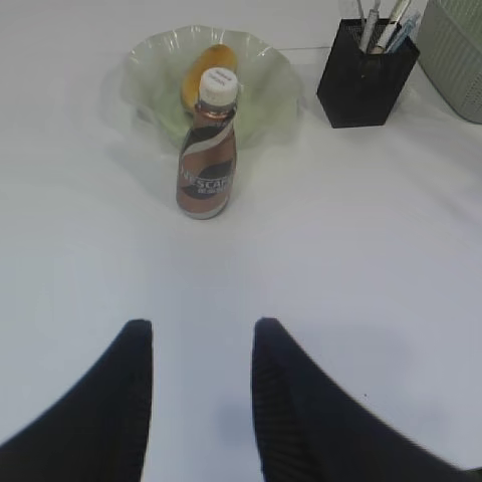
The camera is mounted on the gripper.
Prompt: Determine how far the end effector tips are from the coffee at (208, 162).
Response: 347 millimeters from the fingertips.

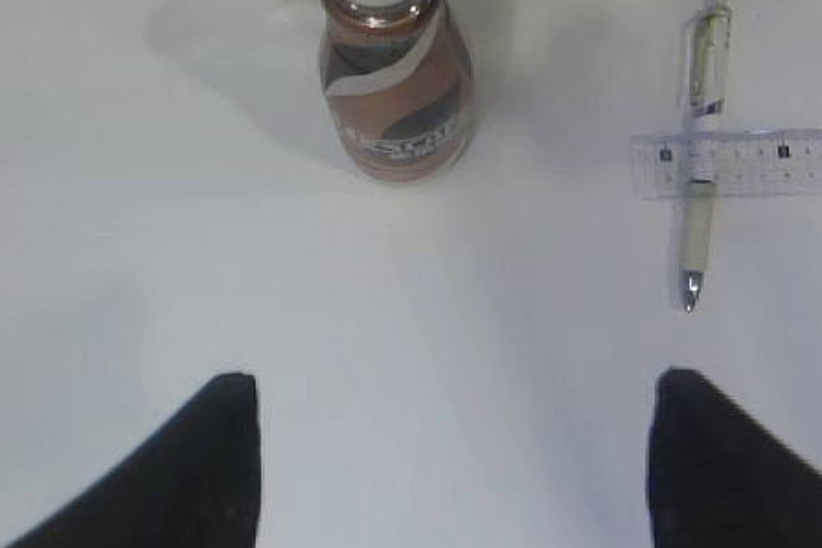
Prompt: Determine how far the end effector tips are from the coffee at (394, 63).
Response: 182 millimeters from the fingertips.

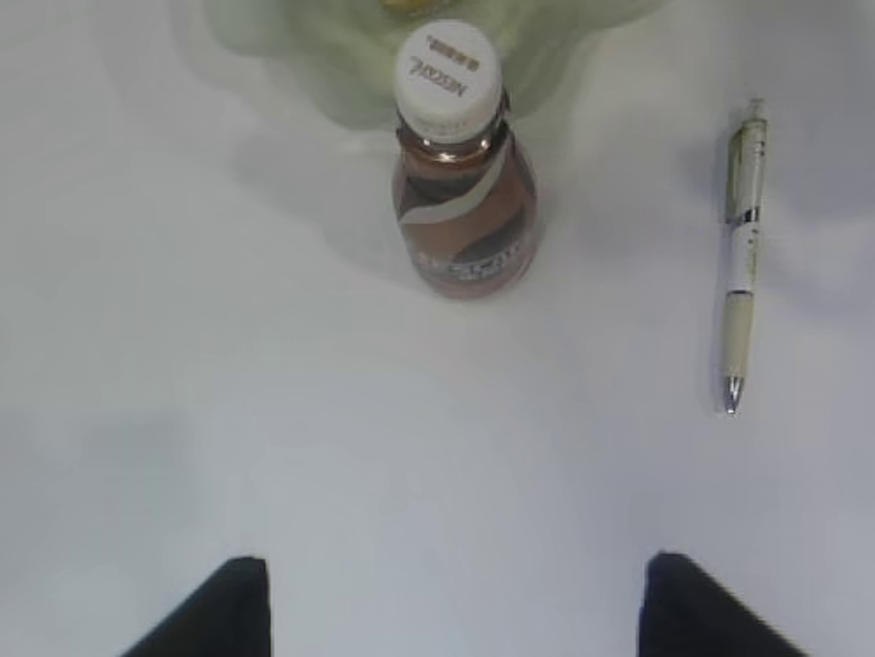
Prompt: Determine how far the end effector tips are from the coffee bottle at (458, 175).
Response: 192 millimeters from the fingertips.

